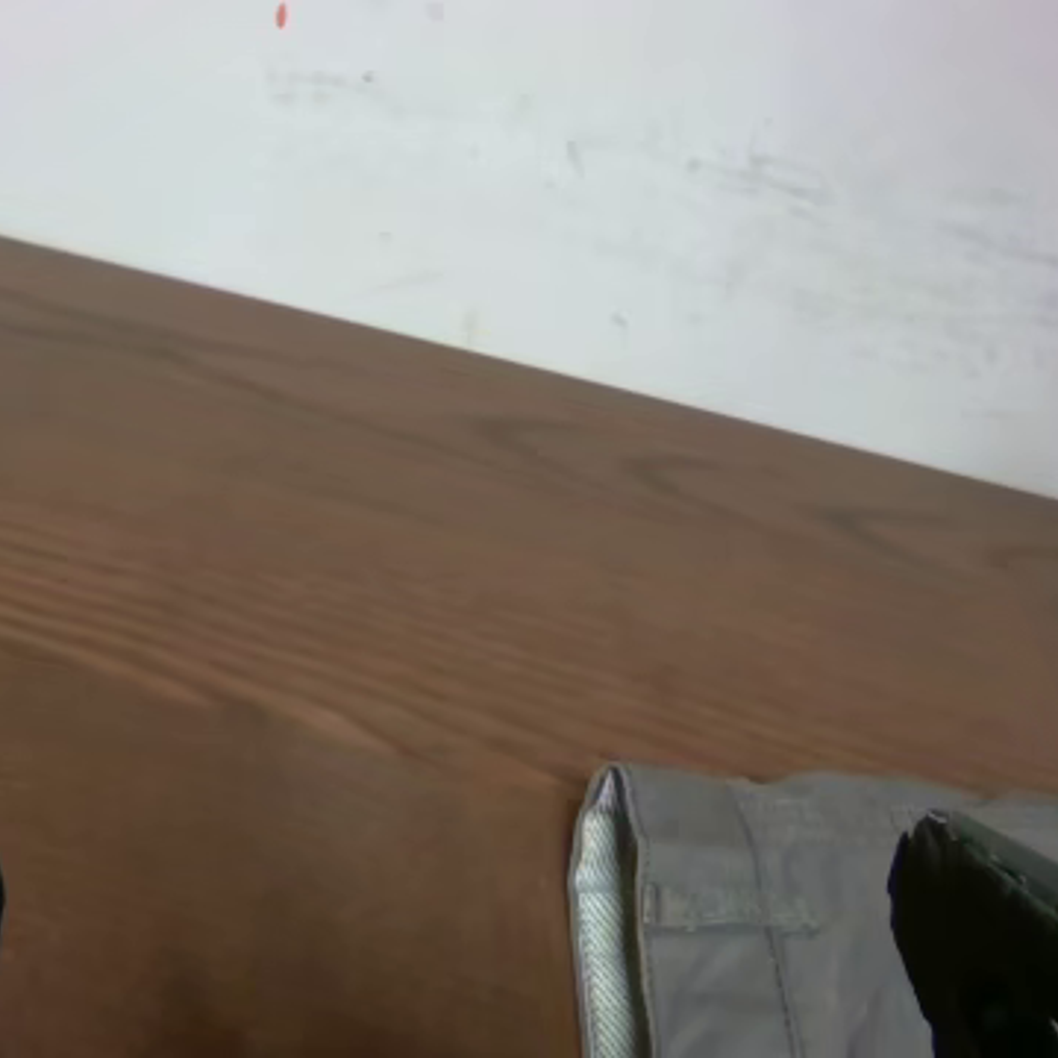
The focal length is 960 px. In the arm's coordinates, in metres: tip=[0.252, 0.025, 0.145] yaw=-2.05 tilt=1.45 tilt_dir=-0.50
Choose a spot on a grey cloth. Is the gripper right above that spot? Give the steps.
Grey cloth: at (727, 880)
Where the gripper would land: below the image
Gap right in the image ≈ 0.121 m
Gap up in the image ≈ 0.128 m
Image right, in the arm's axes = (cos(yaw), sin(yaw)) = (cos(-2.05), sin(-2.05)) = (-0.461, -0.887)
Image up, in the arm's axes = (-sin(yaw), cos(yaw)) = (0.887, -0.461)
Move = gap right * image right + gap up * image up = 0.121 * (-0.461, -0.887) + 0.128 * (0.887, -0.461) = (0.058, -0.166) m
Target = tip + move = (0.252, 0.025) + (0.058, -0.166) = (0.310, -0.141) m
Length of the move = sqrt(0.058^2 + (-0.166)^2) = 0.176 m
Lined up (within 0.02 m)? 0.176 >= 0.02, so no
